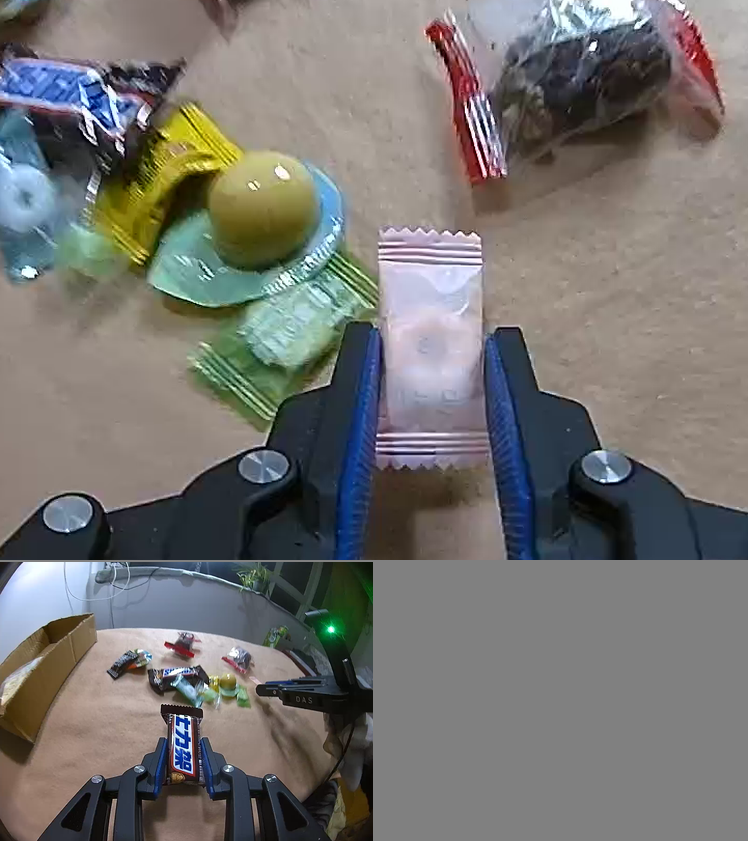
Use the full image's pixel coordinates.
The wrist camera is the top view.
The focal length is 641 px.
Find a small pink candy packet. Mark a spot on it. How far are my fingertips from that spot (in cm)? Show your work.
Where the fingertips would meet: at (430, 361), depth ≈ 12.9 cm
Small pink candy packet: at (430, 348), depth ≈ 12.5 cm
Ahead = object depth - fingertip depth = 12.5 - 12.9 = -0.4 cm
Right of the fingertips ≈ 0.0 cm
Down from the fingertips ≈ -0.4 cm
Straight-line distance = √(ahead² + right² + down²) = √((-0.4)² + 0.0² + (-0.4)²) = 0.6 cm
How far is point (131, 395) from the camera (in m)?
0.138
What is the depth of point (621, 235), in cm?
16.0
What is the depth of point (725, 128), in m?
0.177
